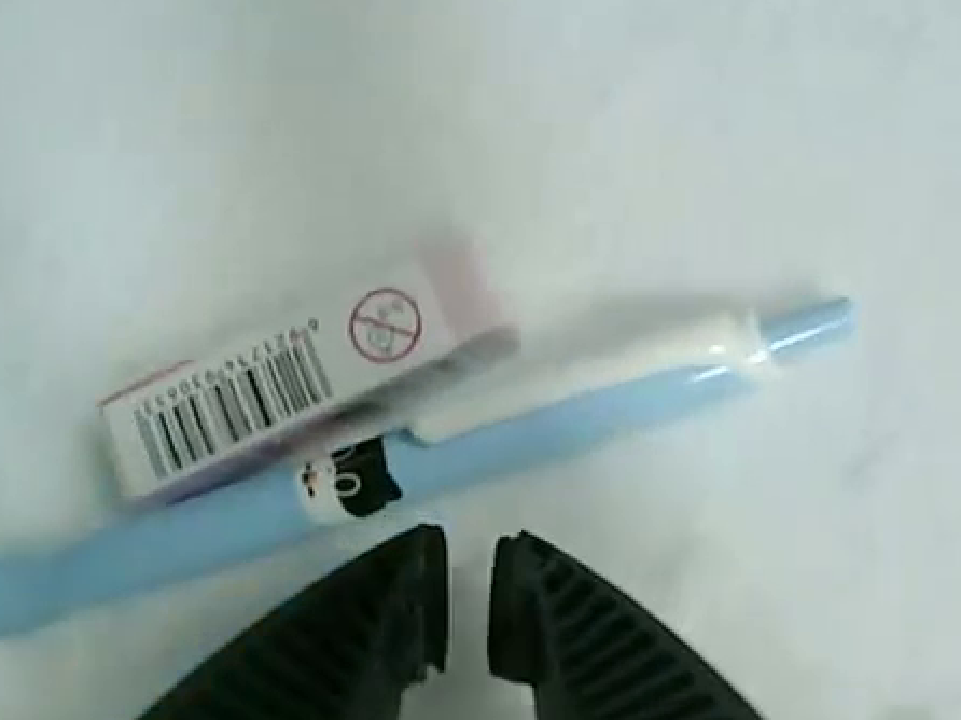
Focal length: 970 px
**Question:** To line the light blue pen at (x=513, y=427) up horizontally with the small labelled eraser at (x=365, y=348) in the image, which way should it not slide, left or right?
**Answer:** Right

**Question:** To check whether a tray fits between them, you run a ruler from the light blue pen at (x=513, y=427) toward the small labelled eraser at (x=365, y=348). Which way in the picture does it point, left or right?
**Answer:** Left

